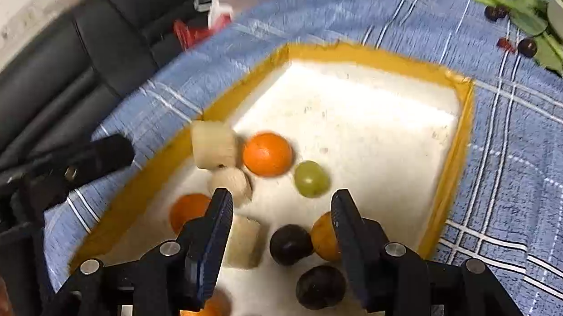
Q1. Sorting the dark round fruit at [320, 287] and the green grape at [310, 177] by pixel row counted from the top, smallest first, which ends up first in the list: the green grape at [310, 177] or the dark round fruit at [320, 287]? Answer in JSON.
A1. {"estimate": "the green grape"}

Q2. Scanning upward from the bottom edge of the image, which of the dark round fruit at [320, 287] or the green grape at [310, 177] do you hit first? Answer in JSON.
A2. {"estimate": "the dark round fruit"}

